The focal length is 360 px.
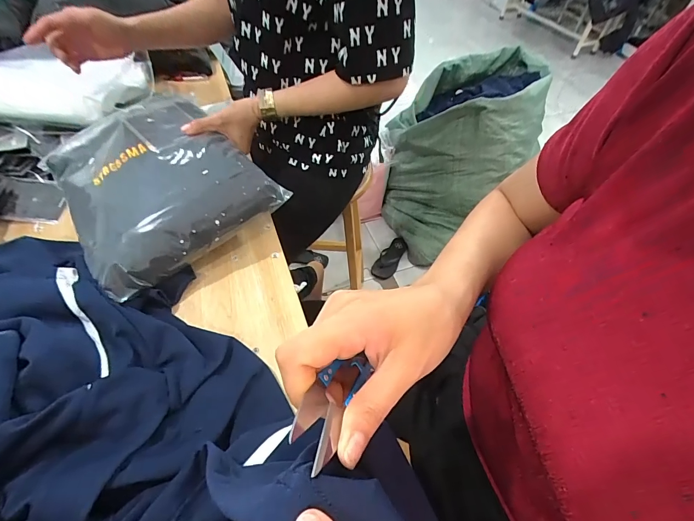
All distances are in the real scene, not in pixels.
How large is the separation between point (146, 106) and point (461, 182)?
3.507 feet

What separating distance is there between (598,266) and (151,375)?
409 millimetres

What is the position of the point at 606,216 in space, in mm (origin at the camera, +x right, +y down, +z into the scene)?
(144, -24, 197)

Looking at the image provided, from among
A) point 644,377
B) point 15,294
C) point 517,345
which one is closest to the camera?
point 644,377

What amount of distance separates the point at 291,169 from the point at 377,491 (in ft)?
1.873

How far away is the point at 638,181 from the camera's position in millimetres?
189

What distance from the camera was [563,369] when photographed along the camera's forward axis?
7.64 inches

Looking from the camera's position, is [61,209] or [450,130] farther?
[450,130]

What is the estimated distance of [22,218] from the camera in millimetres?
557

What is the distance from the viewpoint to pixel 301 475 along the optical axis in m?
0.150

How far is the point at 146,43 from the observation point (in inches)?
25.24

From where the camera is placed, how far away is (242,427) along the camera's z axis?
369 millimetres

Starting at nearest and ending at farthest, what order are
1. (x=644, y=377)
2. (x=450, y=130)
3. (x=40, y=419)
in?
(x=644, y=377), (x=40, y=419), (x=450, y=130)

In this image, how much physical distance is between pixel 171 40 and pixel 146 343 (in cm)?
55.4

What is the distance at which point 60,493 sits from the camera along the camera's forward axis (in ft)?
0.945

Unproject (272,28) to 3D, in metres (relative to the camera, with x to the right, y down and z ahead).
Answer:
(-0.106, -0.327, 0.501)

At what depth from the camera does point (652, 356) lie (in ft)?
0.540

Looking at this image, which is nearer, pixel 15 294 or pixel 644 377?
pixel 644 377

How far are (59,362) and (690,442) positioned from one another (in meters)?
0.460

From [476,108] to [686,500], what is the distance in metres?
1.194

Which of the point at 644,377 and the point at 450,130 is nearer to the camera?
the point at 644,377

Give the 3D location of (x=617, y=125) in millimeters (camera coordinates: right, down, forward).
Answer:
(160, -80, 211)

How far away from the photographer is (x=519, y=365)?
218mm
